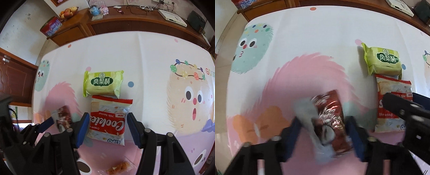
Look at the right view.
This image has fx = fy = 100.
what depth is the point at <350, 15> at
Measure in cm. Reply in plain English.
Depth: 15.9 centimeters.
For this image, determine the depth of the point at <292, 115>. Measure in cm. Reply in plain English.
I'd say 12.5 centimeters.
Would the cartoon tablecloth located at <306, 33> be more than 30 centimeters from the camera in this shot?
No
